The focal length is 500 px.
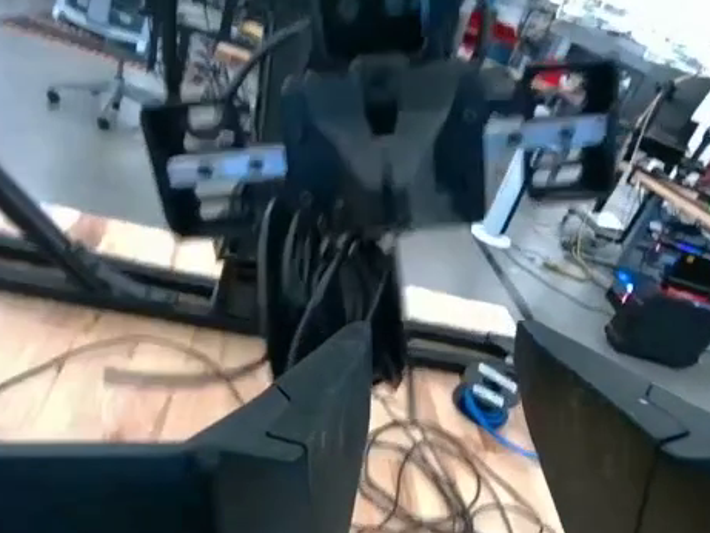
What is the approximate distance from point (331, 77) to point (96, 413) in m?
0.36

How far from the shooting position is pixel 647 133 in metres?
3.41

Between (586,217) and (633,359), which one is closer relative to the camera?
(633,359)

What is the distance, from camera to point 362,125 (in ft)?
0.52

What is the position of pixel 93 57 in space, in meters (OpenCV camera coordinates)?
(-2.026, -1.624, 3.994)

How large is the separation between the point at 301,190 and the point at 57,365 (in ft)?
1.20

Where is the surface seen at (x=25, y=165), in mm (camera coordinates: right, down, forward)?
(-1457, -449, 2310)

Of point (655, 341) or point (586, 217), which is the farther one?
point (586, 217)

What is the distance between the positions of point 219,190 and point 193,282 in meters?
0.38

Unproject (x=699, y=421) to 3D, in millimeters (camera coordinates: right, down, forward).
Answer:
(44, 20, 60)

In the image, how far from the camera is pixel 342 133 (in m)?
0.16

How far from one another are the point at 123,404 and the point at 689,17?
4.98 meters

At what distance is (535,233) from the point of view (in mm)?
3808

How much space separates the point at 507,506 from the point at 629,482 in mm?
442

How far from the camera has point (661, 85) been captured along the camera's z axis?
132.62 inches

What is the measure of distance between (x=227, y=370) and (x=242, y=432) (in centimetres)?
45.7

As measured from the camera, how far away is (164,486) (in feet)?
0.11

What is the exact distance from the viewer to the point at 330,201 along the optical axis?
0.18 meters

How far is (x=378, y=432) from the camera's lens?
0.48 meters

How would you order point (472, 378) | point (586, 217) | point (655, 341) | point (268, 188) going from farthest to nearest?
point (586, 217)
point (655, 341)
point (472, 378)
point (268, 188)

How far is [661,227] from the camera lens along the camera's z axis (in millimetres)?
3208

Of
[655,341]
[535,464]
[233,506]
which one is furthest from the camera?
[655,341]

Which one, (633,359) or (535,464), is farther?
(633,359)
